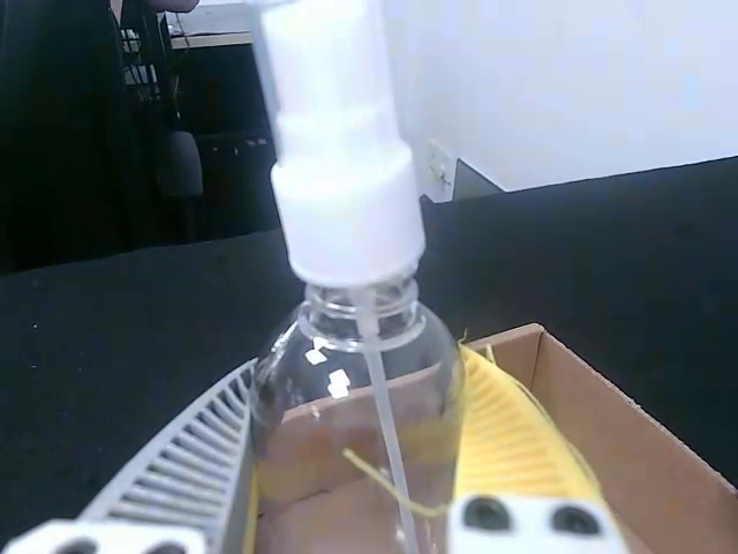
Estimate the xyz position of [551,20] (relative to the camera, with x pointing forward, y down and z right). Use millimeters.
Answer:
(916, -434, 341)

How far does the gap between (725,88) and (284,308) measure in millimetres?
641

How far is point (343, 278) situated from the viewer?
0.290ft

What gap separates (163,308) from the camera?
13.59 inches

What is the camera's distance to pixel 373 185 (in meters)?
0.08

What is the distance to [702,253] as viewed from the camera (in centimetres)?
39.8

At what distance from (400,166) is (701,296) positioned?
350 mm

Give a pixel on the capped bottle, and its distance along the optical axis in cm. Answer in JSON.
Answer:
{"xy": [347, 394], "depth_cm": 9.3}

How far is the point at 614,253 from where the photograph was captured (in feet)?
1.31

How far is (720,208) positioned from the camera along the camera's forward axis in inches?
18.16

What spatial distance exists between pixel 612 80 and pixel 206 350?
30.46 inches

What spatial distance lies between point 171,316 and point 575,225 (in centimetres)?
32.3

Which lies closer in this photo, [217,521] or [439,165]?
[217,521]

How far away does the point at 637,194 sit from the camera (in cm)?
48.6

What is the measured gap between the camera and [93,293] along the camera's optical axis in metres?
0.36

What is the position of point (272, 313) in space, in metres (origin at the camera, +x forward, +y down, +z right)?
(0.340, 0.028, -0.054)

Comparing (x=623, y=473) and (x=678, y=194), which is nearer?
(x=623, y=473)

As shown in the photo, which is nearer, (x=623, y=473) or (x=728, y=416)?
(x=623, y=473)
